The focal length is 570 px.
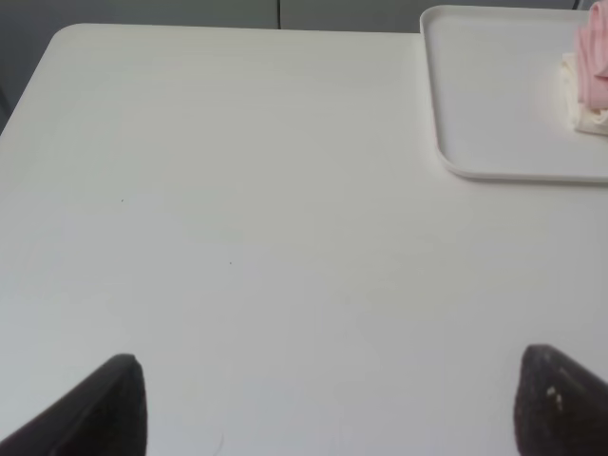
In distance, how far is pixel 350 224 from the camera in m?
0.468

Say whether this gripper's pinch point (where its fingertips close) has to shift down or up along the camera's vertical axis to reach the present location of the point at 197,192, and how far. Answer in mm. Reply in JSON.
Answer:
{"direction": "up", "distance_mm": 64}

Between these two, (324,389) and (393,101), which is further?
(393,101)

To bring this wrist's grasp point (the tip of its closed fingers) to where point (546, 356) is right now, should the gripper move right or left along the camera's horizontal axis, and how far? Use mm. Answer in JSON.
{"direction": "right", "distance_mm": 42}

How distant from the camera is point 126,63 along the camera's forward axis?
1.935 feet

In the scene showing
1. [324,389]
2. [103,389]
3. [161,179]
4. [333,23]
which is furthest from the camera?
[333,23]

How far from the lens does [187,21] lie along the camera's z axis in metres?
0.715

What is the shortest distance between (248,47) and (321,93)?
10.6 centimetres

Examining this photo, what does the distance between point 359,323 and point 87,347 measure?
0.613 feet

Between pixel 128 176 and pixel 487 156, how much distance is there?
0.316 meters

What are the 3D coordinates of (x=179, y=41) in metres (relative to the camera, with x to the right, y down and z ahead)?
(-0.139, -0.203, 0.618)

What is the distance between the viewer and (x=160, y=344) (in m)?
0.396

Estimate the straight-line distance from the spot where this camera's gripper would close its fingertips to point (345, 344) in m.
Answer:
0.281

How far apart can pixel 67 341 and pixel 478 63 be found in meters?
0.473

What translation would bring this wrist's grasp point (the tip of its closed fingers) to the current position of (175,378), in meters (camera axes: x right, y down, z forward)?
(-0.092, 0.066, 0.257)

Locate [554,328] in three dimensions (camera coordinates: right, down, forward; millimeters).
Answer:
(173, 68, 412)

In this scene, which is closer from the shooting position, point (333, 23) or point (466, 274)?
point (466, 274)

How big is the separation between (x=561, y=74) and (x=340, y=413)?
17.03 inches

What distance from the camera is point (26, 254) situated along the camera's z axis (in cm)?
43.9

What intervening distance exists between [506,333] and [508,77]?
302 mm

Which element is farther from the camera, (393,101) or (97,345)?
(393,101)

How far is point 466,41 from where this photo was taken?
0.630 metres

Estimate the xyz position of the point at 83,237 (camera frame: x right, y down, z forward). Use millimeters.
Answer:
(-176, 4, 451)

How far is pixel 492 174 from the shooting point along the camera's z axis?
1.636 feet

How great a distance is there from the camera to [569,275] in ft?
1.452

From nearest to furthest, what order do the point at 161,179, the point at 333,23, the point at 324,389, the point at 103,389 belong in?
the point at 103,389, the point at 324,389, the point at 161,179, the point at 333,23

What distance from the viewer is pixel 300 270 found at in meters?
0.438
